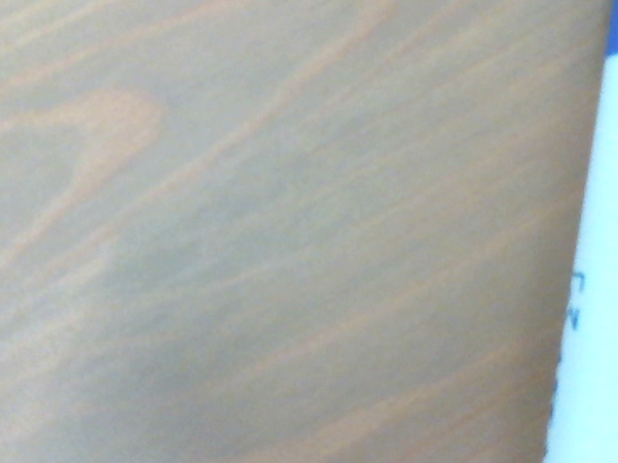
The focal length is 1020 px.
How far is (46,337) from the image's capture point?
158mm

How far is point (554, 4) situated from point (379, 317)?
54mm

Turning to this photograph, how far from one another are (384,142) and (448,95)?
0.040ft

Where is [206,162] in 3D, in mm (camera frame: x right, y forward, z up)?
(-16, 157, 11)

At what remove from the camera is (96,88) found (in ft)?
0.523

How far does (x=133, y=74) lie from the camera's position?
15.9 cm

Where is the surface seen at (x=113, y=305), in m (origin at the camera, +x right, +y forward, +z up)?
(-0.030, 0.157, -0.011)

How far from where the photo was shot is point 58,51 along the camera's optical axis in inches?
6.31

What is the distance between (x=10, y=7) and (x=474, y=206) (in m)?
0.078

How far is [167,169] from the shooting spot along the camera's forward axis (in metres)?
0.158

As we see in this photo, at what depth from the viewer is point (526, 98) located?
0.505 ft

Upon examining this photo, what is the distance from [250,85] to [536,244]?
1.97 inches

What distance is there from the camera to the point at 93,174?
15.9 cm

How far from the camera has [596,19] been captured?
154 mm

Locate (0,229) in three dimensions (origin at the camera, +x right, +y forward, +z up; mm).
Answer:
(-47, 159, 0)

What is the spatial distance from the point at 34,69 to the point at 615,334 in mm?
95

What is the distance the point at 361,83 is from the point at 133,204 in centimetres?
4.0

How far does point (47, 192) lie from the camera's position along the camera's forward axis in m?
0.159
